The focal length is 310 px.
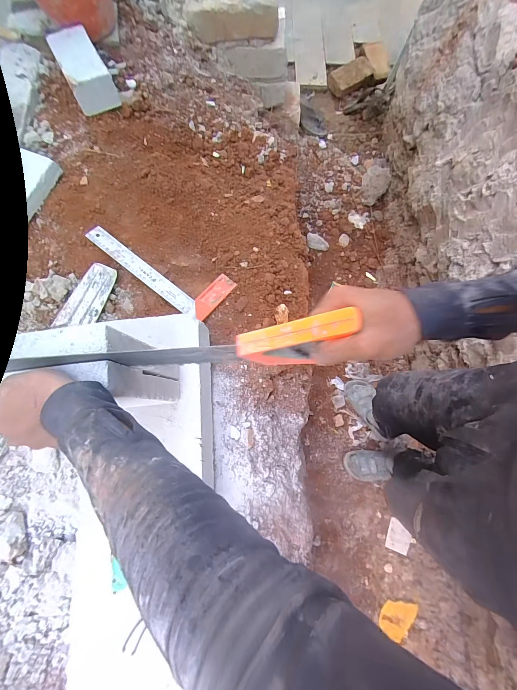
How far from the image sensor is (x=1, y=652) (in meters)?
0.513

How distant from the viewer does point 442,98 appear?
35.93 inches

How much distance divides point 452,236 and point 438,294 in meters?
0.802

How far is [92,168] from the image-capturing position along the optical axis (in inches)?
28.55

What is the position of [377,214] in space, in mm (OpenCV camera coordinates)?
(535, -584, 1391)

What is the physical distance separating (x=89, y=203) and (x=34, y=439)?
58.3 cm

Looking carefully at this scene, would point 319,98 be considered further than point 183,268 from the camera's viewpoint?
Yes

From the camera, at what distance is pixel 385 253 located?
4.430ft

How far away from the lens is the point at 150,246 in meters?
0.656

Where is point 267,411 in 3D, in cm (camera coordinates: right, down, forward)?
(1.7, 13.5, 62.7)

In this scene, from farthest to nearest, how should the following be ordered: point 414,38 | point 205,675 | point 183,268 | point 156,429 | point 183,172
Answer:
1. point 414,38
2. point 183,172
3. point 183,268
4. point 156,429
5. point 205,675

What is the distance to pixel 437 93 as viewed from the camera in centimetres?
92.7

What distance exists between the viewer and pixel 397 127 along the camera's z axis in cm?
127.0

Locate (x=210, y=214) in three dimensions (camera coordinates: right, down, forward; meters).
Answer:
(-0.112, -0.302, 0.720)

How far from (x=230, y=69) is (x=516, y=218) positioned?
3.432 feet

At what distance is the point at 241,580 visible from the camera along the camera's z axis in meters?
0.169

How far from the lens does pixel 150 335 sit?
1.768ft

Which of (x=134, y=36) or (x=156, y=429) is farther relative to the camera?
(x=134, y=36)

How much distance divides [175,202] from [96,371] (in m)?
0.528

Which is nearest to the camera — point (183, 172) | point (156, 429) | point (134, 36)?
point (156, 429)

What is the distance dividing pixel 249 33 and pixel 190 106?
0.361 metres

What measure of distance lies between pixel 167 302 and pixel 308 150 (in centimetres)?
117.1
